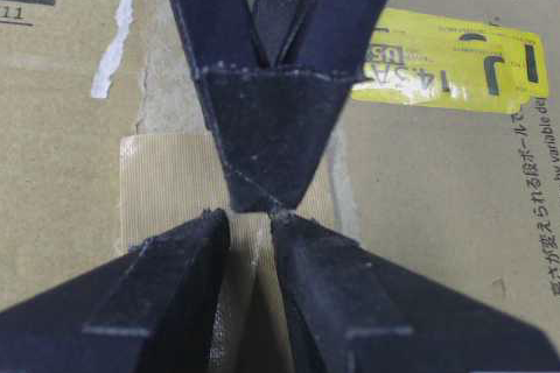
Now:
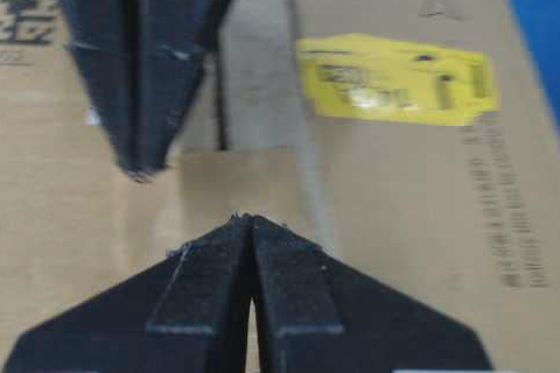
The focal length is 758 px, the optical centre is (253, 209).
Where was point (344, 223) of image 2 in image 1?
[374, 220]
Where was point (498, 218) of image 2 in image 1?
[548, 218]
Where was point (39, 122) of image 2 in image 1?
[34, 89]
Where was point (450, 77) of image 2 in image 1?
[500, 58]
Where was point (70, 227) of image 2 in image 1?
[63, 211]
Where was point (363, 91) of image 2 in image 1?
[400, 73]
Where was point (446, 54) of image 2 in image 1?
[497, 32]
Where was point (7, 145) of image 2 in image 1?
out of view
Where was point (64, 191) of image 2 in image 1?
[59, 169]
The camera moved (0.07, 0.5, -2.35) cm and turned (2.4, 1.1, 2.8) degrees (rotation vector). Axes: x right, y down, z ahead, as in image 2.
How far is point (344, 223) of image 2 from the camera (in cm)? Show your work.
Match in image 1: (374, 220)
Lens distortion: small
Without the rotation = (374, 220) rotated by (-2.4, -1.1, -2.8) degrees = (360, 246)
Disparity in y = 246 − 223 = 23 px
Pixels from centre = 246 − 209 = 37 px
Depth = (focal length × move down − pixels from centre × move ahead) ÷ disparity = (758 × 0.5 − 37 × (-2.35)) ÷ 23 = (379 − (-86.95)) ÷ 23 = 465.95 ÷ 23 = 20.3 cm
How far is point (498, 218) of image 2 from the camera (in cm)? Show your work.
Match in image 1: (548, 218)
Lens distortion: small
Without the rotation = (548, 218) rotated by (-2.4, -1.1, -2.8) degrees = (533, 236)
Disparity in x = 533 − 498 = 35 px
Pixels from centre = 533 − 253 = 280 px
Depth = (focal length × move right − pixels from centre × move ahead) ÷ disparity = (758 × 0.07 − 280 × (-2.35)) ÷ 35 = (53.06 − (-658)) ÷ 35 = 711.06 ÷ 35 = 20.3 cm
